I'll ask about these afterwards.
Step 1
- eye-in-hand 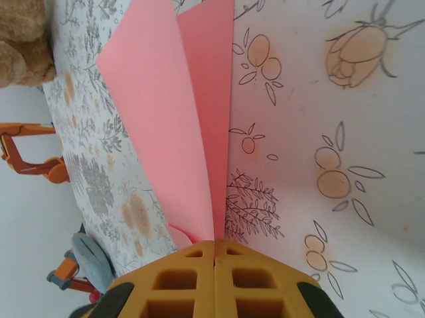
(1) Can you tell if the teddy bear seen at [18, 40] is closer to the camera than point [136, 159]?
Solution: no
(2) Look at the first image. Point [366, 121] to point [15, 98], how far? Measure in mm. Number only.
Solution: 702
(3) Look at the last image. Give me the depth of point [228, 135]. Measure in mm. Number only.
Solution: 134
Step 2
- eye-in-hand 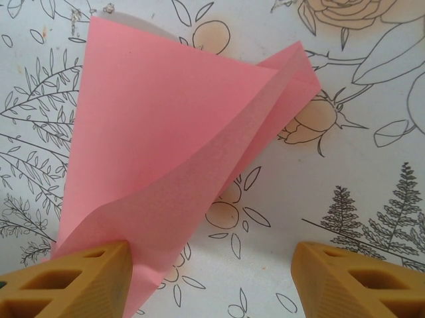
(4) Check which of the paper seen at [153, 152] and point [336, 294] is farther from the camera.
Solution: paper seen at [153, 152]
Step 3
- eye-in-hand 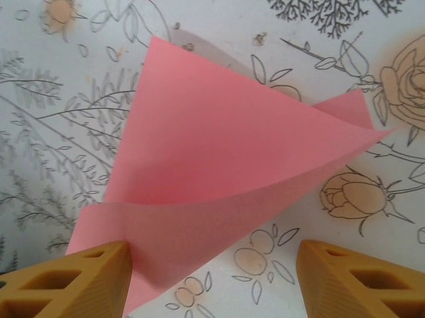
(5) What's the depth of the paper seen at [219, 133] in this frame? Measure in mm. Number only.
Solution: 86
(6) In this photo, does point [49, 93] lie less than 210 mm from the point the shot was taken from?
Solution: yes
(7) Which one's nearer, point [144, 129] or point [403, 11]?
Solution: point [403, 11]
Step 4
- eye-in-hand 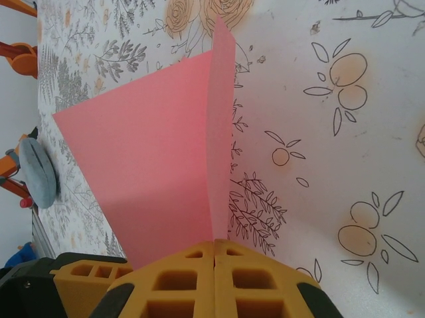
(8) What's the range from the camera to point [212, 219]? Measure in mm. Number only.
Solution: 104
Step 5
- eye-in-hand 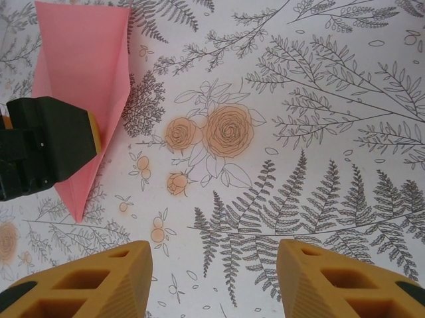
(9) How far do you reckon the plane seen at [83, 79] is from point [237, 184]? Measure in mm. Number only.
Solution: 175
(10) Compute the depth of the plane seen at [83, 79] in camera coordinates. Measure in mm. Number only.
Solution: 241
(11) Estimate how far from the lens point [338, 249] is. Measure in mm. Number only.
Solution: 152
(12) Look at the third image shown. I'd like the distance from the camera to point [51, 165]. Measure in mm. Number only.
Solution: 131
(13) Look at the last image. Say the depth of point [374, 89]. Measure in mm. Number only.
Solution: 154
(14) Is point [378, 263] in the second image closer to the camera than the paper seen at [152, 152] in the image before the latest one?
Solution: yes
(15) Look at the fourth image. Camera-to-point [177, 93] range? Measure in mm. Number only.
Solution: 95
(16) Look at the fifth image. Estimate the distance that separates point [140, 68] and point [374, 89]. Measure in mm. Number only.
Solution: 186
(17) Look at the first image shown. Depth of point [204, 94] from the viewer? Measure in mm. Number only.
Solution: 132
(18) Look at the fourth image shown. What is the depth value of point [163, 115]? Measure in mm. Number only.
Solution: 98
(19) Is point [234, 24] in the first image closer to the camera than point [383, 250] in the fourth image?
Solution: no
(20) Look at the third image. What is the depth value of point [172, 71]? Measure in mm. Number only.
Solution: 91
